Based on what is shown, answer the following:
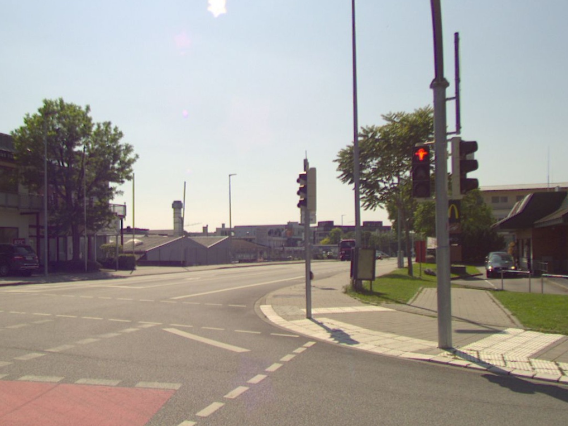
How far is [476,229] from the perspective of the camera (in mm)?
63441

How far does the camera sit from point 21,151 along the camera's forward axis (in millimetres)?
32863

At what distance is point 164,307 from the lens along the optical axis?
13507mm

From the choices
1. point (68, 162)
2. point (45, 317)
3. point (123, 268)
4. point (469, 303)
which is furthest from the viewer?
point (123, 268)

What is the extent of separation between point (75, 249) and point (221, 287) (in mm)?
18482

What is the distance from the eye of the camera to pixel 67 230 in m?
33.9

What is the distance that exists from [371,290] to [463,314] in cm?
478

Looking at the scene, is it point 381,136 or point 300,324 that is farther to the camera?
point 381,136

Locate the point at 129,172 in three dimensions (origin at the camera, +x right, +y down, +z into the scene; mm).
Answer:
(-10603, -2759, 37187)

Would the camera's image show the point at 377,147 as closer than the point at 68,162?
Yes

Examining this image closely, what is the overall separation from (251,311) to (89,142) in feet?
91.5

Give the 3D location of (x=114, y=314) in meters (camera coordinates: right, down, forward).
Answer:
(-3.76, 2.19, 11.92)

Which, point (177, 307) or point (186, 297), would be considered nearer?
point (177, 307)

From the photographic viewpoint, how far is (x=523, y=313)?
12118 millimetres

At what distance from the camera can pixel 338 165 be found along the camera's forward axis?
104 ft

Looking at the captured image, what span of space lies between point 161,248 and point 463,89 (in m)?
47.3

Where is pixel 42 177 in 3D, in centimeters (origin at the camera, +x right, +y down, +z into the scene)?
(-1485, -215, 3249)

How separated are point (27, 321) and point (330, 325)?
592cm

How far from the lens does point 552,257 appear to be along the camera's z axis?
39269mm

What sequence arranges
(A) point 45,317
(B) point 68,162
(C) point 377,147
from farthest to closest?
(B) point 68,162 > (C) point 377,147 > (A) point 45,317

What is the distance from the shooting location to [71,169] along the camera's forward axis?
34.9 meters

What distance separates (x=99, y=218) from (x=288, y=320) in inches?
1012

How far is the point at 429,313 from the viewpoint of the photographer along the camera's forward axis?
474 inches
